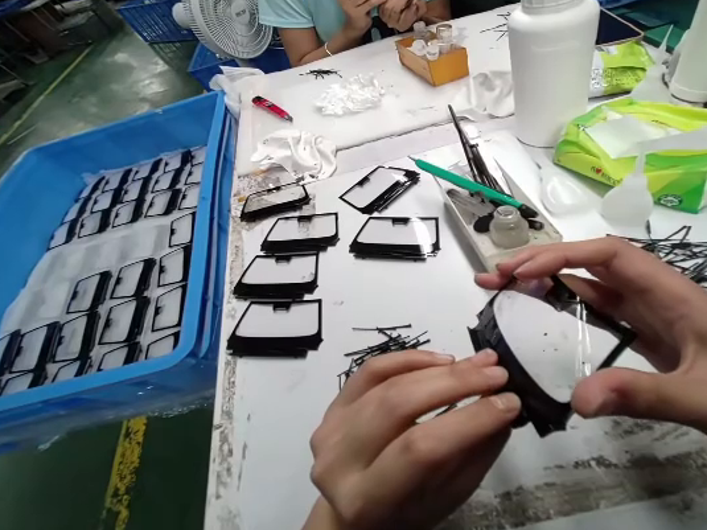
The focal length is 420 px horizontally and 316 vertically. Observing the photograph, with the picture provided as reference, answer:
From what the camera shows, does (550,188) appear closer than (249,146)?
Yes

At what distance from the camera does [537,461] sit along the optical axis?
0.859ft

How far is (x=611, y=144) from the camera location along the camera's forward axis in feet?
1.034

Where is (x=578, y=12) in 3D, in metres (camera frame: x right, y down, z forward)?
(0.169, -0.248, 0.269)

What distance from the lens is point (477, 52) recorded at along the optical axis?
50.1 cm

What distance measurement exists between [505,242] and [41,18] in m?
6.011

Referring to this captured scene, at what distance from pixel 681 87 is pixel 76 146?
102.0cm

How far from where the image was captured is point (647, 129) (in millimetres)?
306

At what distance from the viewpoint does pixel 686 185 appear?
29.7 cm

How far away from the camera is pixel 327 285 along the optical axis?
0.388m

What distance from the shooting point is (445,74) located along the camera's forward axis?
527 mm

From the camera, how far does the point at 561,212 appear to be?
0.352m

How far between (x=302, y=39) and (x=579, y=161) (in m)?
0.771

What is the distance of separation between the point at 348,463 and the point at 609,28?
850 millimetres

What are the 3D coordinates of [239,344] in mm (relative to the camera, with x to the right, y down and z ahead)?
(-94, 86, 381)

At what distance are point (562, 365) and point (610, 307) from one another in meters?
0.116

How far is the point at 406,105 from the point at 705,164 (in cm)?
37.3

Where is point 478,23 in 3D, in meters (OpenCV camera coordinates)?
(0.160, -0.409, 0.473)

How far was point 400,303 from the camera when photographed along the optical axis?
0.351 meters
